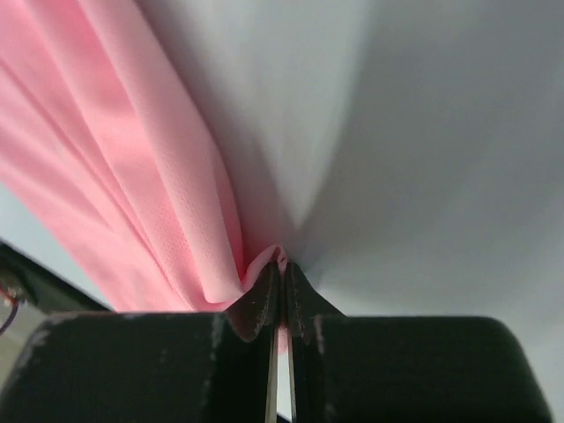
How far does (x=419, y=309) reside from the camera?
0.14 metres

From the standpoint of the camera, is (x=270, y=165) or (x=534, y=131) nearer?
(x=534, y=131)

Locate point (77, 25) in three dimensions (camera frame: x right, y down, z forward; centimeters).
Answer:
(-8.8, -7.7, 14.1)

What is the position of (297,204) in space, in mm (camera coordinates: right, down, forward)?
(3, -4, 135)

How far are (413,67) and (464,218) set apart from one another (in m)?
0.05

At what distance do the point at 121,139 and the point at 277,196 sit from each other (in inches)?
3.49

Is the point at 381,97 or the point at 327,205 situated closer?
the point at 381,97

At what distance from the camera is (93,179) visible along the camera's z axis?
19.1 cm

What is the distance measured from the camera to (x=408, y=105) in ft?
0.31

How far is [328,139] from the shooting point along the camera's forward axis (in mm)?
111

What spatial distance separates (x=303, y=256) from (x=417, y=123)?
0.08 m

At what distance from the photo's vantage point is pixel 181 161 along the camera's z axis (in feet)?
0.49

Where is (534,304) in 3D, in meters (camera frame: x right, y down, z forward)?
(0.081, 0.030, 0.113)

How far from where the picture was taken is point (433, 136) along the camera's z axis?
95 millimetres

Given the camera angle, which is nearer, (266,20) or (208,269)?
(266,20)

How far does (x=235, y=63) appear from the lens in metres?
0.11

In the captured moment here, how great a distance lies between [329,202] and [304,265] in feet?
0.13

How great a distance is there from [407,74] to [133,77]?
10.9 cm

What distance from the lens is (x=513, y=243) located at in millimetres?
103

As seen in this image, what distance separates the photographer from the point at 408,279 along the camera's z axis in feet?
0.43

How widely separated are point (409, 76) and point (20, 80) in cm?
17.7
